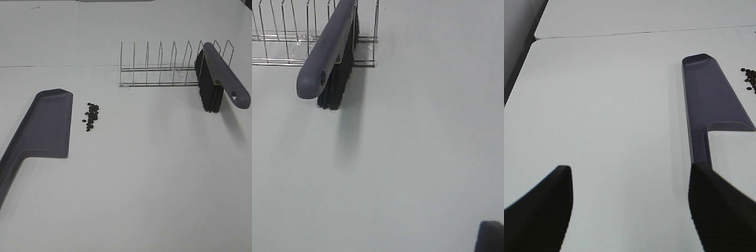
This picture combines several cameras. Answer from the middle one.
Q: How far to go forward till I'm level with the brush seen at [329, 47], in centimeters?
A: 37.7 centimeters
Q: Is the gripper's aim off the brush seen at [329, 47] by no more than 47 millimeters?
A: yes
